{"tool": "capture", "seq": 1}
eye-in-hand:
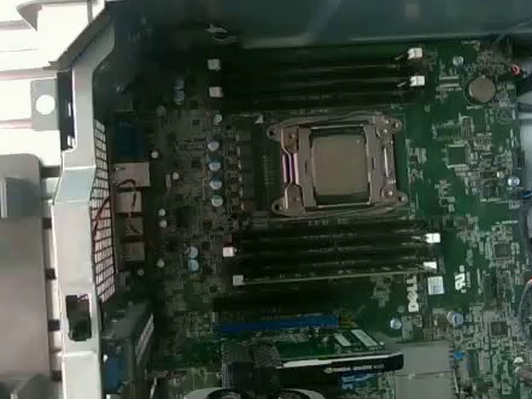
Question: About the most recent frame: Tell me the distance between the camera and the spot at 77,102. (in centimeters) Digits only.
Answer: 21.3

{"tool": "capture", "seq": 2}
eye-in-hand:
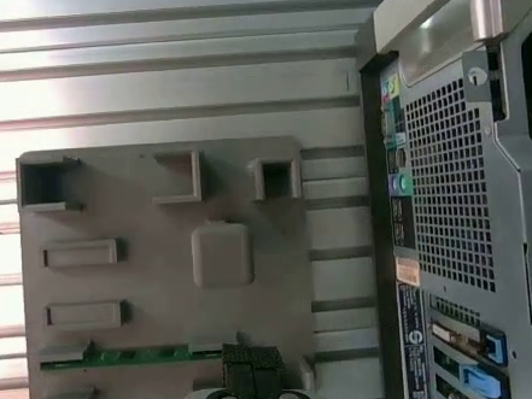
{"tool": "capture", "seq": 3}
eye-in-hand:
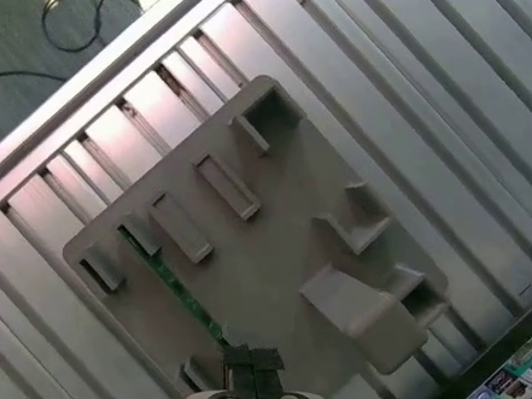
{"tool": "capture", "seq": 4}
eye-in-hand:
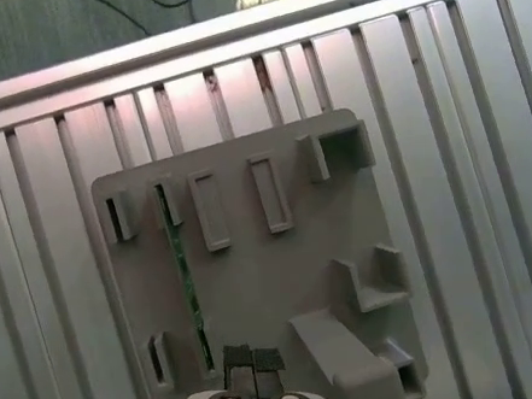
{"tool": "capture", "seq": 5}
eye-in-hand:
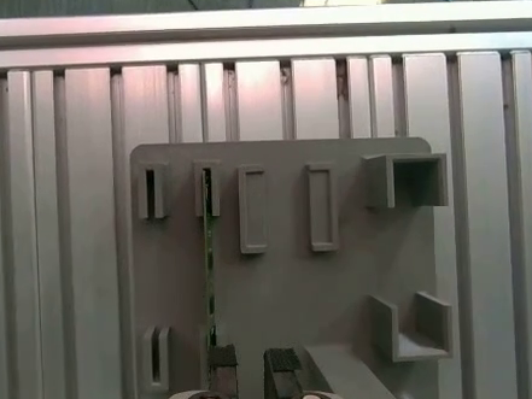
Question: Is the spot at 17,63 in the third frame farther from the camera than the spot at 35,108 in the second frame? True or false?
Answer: True.

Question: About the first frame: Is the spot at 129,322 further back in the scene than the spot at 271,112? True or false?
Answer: False.

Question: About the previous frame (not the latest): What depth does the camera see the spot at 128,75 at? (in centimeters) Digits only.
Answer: 35.4

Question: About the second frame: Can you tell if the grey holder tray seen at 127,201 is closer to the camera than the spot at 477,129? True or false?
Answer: False.

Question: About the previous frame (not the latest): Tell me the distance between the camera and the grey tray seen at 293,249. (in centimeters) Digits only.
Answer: 36.3

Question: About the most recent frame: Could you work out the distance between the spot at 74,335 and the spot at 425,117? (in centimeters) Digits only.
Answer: 28.9

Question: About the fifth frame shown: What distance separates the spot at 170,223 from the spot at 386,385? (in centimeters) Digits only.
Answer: 18.4

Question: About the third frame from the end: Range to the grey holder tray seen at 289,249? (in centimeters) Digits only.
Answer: 36.2

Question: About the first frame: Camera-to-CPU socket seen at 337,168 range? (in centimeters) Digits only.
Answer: 35.9

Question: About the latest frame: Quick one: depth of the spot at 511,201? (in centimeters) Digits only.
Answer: 35.7

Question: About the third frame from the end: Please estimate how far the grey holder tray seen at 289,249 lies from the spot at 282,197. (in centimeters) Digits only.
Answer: 4.0

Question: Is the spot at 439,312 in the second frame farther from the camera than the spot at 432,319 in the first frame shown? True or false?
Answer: False.

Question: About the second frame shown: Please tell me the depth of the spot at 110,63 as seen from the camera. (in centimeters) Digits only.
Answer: 36.1

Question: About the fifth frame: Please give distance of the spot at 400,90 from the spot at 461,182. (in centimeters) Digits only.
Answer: 7.8

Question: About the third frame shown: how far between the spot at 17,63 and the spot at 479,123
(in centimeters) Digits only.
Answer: 112.2

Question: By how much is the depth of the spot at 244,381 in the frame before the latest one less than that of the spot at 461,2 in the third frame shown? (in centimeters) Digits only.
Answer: 24.8

